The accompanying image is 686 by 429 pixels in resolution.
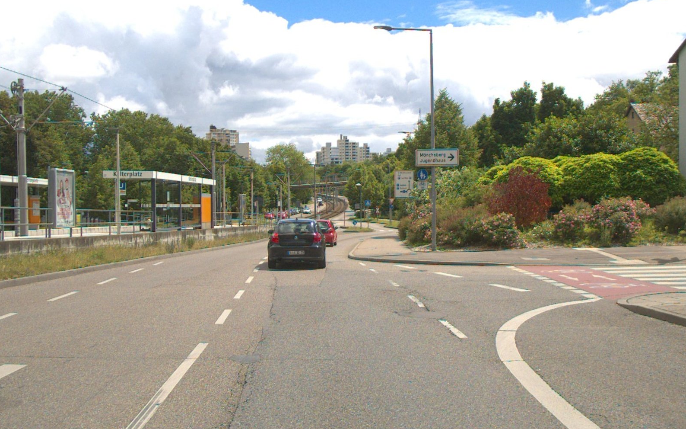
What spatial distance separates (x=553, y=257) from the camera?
22.4m

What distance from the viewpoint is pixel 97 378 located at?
6607mm

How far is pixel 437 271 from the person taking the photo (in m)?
18.9

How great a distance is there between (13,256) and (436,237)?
1579 cm

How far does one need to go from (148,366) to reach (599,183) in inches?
1282

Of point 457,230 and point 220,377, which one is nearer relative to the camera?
point 220,377

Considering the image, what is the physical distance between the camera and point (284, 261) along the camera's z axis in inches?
771

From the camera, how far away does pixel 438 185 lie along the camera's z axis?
46.7 metres

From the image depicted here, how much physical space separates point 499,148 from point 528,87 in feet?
20.6

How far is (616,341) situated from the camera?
346 inches

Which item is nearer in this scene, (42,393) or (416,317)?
(42,393)

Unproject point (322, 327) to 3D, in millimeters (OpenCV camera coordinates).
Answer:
(-288, 1521, 9873)

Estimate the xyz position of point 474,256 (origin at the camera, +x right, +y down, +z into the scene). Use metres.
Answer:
(4.35, 1.32, 23.14)

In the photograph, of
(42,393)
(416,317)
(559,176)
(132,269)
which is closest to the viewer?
(42,393)

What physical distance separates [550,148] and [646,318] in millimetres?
38408

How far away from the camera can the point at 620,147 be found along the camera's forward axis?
4563cm

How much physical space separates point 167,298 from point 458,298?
5.51 m

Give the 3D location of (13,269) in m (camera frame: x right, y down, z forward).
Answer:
(-7.69, 1.22, 16.06)

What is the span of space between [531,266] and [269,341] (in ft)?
42.8

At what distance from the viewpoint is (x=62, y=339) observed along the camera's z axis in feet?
28.2

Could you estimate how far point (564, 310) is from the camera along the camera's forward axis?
11550 millimetres

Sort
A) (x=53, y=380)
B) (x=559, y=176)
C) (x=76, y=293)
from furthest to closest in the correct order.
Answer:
(x=559, y=176)
(x=76, y=293)
(x=53, y=380)
